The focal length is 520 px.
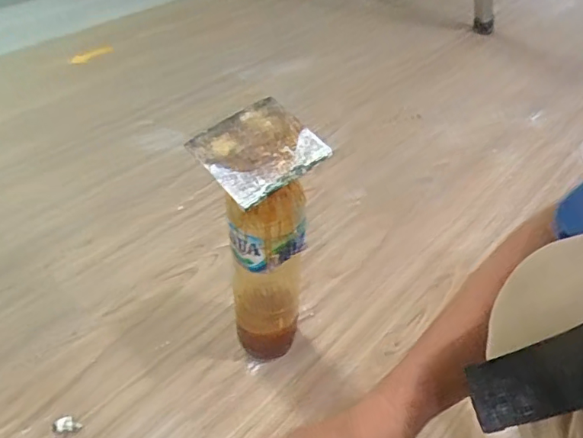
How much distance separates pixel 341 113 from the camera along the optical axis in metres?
1.09

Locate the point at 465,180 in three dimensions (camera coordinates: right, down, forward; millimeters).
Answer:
(323, -72, 963)

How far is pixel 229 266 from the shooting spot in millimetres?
792

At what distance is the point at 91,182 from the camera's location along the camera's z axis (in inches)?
37.88

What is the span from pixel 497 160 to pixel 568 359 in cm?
84.2

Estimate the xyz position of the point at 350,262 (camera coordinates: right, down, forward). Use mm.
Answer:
(94, 68, 816)

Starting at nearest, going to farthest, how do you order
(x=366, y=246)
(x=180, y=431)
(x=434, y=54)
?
(x=180, y=431) < (x=366, y=246) < (x=434, y=54)

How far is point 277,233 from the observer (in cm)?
52.4

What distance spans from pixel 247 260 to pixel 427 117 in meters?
0.73

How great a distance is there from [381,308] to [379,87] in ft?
2.01

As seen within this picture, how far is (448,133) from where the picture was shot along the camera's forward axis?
1.09m

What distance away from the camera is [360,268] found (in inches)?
31.66

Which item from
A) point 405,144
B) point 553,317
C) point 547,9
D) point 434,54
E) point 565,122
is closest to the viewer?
point 553,317

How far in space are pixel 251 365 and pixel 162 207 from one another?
357mm

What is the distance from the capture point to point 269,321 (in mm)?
624

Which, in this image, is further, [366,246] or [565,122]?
[565,122]

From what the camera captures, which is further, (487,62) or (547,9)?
(547,9)

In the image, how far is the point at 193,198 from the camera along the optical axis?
35.66 inches

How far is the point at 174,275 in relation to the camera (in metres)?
0.78

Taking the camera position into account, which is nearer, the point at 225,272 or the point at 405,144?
the point at 225,272

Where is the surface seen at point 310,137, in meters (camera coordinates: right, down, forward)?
(0.018, -0.078, 0.498)

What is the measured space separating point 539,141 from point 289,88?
1.854ft

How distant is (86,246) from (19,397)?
0.25 metres
